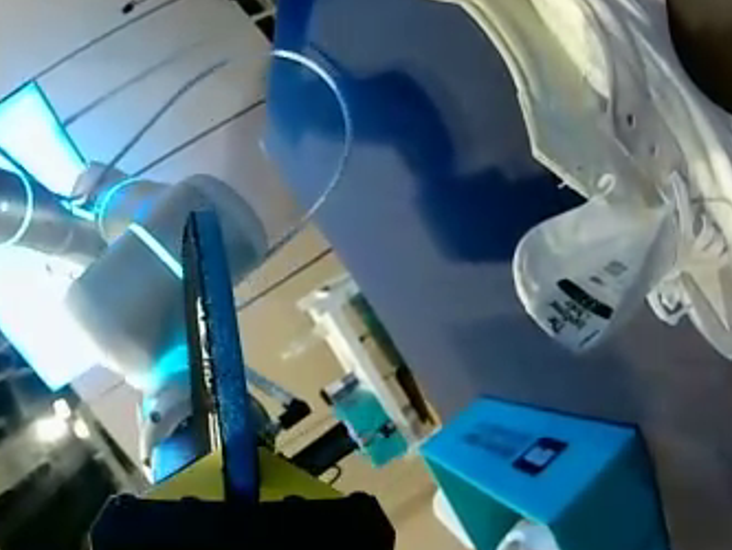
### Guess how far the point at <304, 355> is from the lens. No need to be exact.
2.3 meters

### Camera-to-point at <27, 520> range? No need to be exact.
3.3 meters

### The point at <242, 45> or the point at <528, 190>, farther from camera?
The point at <242, 45>

